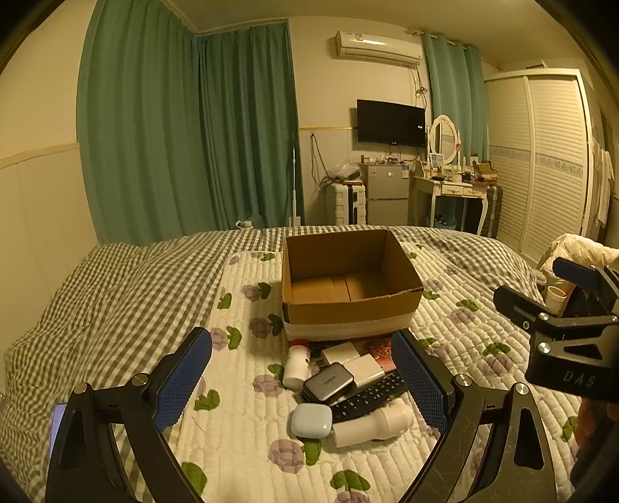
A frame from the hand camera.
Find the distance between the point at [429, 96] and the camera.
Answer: Looks like 176.3 cm.
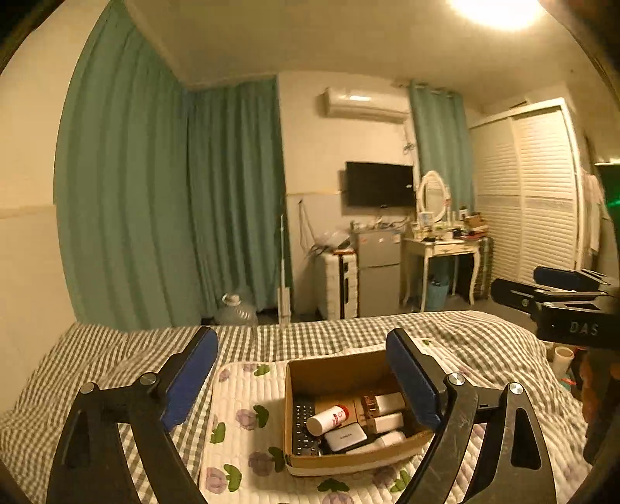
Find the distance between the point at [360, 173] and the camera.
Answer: Looks like 206.6 cm.
